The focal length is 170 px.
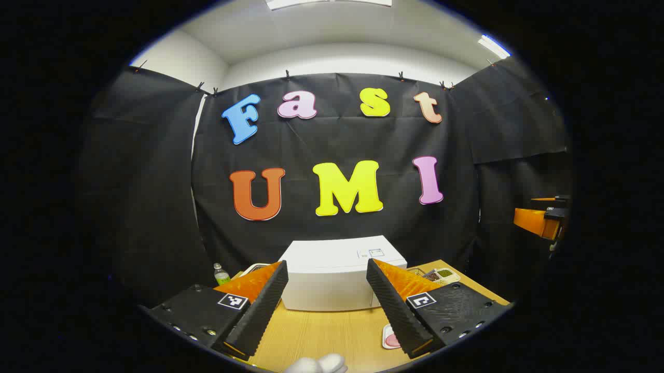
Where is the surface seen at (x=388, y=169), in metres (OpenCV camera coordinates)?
(0.294, -0.115, 0.805)

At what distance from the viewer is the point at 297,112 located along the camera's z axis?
802mm

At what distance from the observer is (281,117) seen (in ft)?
2.62

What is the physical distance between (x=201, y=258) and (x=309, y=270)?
707 mm

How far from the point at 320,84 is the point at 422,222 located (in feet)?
3.52

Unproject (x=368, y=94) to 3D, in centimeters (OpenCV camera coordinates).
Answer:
(22.3, -64.0, 82.3)

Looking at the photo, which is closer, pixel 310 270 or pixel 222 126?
pixel 310 270

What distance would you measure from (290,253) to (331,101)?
2.865ft

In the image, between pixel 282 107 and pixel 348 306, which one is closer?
pixel 348 306

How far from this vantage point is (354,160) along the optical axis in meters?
0.81

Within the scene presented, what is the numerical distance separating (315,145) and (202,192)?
66.6 cm

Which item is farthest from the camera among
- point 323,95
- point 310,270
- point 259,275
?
point 323,95

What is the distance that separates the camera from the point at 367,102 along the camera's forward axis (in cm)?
82.2

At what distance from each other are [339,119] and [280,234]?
737 mm

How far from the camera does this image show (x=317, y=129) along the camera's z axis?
2.655 feet

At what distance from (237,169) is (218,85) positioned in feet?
2.71

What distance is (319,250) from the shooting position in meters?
0.54

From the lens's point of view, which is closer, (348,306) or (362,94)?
(348,306)

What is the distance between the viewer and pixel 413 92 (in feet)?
2.73

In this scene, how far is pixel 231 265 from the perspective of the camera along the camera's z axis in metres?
0.72

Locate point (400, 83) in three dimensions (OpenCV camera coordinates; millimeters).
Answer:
(469, -817, 836)

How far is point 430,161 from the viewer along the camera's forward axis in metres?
0.78

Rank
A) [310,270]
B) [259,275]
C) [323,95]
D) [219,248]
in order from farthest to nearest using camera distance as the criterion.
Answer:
[323,95] → [219,248] → [310,270] → [259,275]
